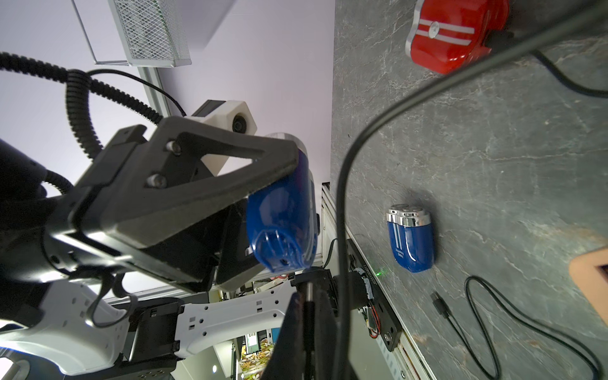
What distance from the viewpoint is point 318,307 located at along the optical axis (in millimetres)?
81

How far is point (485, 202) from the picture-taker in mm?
178

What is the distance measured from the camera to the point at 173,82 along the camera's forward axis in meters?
0.47

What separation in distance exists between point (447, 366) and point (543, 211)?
0.21 m

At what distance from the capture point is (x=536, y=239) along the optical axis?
0.15 m

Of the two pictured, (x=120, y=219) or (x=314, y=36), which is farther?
(x=314, y=36)

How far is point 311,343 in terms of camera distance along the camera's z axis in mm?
73

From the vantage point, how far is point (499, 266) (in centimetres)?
17.4

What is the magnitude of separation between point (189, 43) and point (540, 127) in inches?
21.81

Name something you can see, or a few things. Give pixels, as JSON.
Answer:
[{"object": "blurred black cord", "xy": [340, 220]}]

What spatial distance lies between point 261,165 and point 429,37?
173 millimetres

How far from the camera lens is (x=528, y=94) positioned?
14.1 cm

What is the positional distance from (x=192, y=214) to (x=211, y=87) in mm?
479

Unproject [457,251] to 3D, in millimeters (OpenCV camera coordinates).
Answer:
(152, 62, 212)

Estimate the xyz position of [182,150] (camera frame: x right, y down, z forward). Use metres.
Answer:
(-0.067, -0.018, 0.116)

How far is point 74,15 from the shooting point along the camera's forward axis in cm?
38.4

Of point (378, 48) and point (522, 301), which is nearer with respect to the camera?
point (522, 301)

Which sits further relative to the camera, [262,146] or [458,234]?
[458,234]
